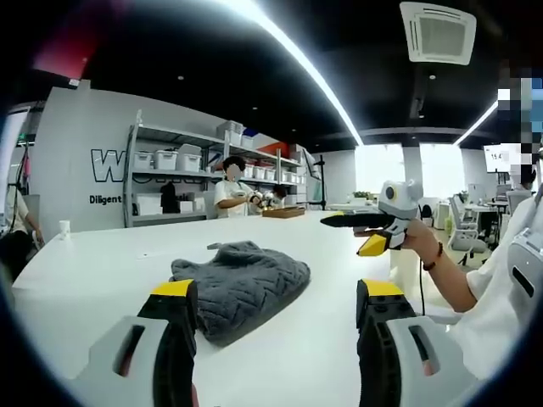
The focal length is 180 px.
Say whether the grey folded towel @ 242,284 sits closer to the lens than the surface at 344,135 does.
yes
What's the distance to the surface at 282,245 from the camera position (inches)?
The depth is 24.3 in.
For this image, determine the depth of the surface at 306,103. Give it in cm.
The surface at 306,103 sits about 318.4 cm away.
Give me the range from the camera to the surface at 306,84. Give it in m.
Estimated at 2.551 m.
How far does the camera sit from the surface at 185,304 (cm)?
Roughly 7.1 cm.
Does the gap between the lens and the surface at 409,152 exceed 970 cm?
no
